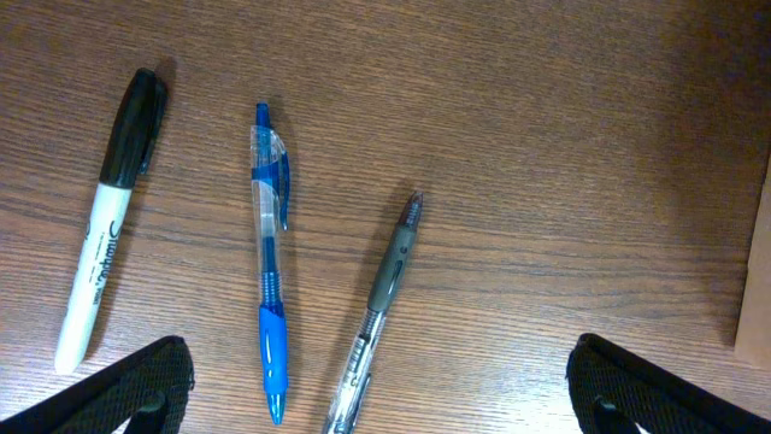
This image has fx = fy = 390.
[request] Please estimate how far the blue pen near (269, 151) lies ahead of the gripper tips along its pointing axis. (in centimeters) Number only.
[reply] 9.2
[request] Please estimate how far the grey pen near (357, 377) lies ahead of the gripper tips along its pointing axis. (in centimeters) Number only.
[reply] 5.7
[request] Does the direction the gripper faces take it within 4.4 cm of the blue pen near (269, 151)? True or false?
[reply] false
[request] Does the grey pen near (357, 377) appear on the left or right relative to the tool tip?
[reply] left
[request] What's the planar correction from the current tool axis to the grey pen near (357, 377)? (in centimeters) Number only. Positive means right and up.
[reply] (-1.3, -7.2)
